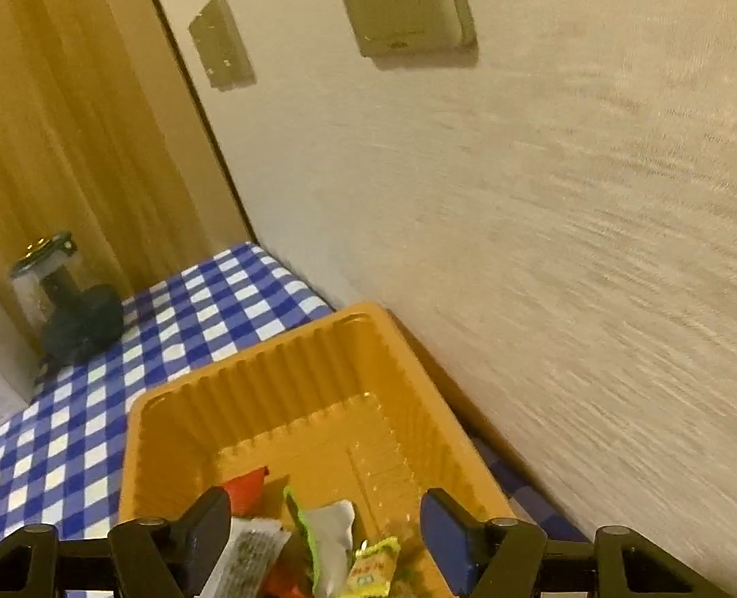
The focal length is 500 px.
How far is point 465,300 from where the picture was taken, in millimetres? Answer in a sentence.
Point 465,300 has a depth from the camera of 283 millimetres.
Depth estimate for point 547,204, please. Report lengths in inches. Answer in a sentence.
Point 547,204 lies at roughly 7.3 inches from the camera.
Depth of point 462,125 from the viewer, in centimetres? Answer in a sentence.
The camera is separated from point 462,125 by 20.9 centimetres.
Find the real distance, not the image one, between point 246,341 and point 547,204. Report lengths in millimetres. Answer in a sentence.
A straight line from point 246,341 to point 547,204 would be 406 millimetres long.
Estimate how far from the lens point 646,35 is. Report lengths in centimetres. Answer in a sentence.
From the lens, point 646,35 is about 11.0 centimetres away.
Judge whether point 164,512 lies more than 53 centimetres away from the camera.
No
